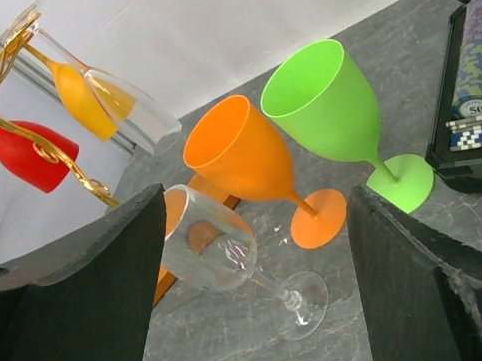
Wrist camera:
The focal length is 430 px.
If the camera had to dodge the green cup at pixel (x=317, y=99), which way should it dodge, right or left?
Left

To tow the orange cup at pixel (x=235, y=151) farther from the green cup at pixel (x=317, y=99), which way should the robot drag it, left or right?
Left

